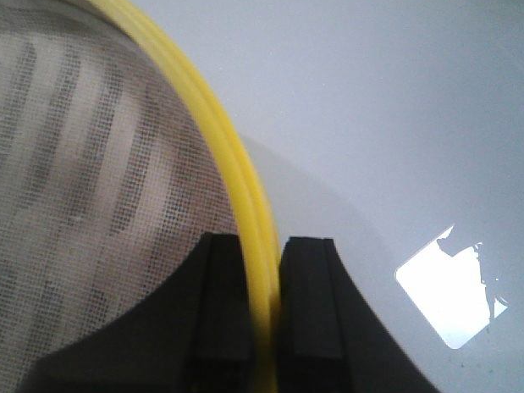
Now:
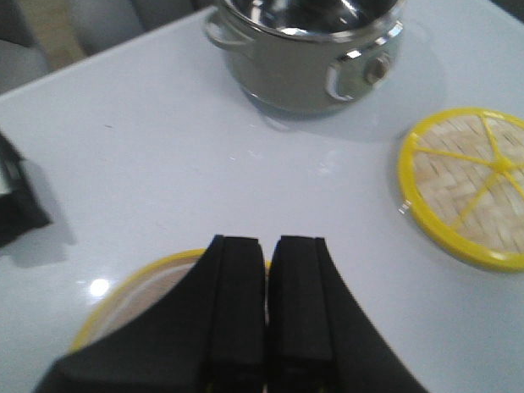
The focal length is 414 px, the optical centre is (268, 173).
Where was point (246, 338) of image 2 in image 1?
on the gripper
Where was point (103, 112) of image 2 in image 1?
out of view
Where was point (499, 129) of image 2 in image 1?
out of view
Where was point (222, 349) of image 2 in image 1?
on the gripper
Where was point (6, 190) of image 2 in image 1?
out of view
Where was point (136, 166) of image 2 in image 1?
out of view
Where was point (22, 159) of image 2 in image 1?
out of view
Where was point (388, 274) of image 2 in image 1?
[363, 15]
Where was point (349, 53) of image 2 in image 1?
out of view
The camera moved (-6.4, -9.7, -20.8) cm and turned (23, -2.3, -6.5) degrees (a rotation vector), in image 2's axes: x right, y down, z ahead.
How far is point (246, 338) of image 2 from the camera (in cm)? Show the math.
Match in image 1: it moves with the camera, so can't triangulate
Estimated depth ≈ 7.5 cm
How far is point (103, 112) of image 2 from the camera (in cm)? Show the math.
Match in image 1: out of view, so can't triangulate
Estimated depth ≈ 59.3 cm
